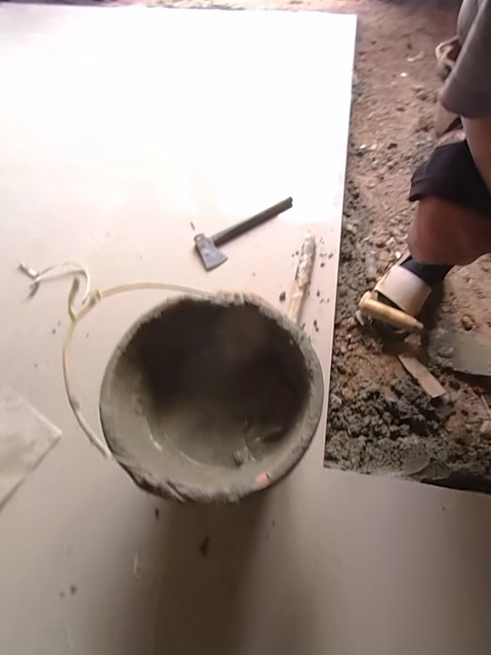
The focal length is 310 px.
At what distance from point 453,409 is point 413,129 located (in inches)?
33.07

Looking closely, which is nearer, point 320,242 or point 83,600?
point 83,600

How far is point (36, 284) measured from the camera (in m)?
0.761

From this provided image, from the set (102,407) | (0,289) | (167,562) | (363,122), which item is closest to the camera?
(102,407)

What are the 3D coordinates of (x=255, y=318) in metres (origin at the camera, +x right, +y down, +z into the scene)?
(0.026, -0.025, 0.550)

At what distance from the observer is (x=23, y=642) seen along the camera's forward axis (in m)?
0.528

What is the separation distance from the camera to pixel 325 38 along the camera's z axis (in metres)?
1.240

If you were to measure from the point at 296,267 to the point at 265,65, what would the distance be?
1.442m

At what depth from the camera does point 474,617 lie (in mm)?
852

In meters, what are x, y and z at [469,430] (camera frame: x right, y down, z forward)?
(0.420, 0.184, 0.542)

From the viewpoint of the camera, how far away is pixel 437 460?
0.518 meters

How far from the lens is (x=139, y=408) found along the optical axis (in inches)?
19.32

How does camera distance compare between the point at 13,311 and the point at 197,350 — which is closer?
the point at 197,350

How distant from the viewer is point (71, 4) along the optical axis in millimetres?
1488

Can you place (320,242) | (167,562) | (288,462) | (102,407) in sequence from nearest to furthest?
1. (288,462)
2. (102,407)
3. (167,562)
4. (320,242)

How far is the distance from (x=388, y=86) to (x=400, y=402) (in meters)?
1.105

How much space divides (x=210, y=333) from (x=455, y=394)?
0.479 metres

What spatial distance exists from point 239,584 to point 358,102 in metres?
1.275

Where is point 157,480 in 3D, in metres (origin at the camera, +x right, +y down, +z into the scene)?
(-0.087, 0.159, 0.386)

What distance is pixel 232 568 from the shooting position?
520 mm

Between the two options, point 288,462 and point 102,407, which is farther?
point 102,407

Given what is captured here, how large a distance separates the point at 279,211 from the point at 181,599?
2.358 feet

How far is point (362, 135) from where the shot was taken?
2.809 ft
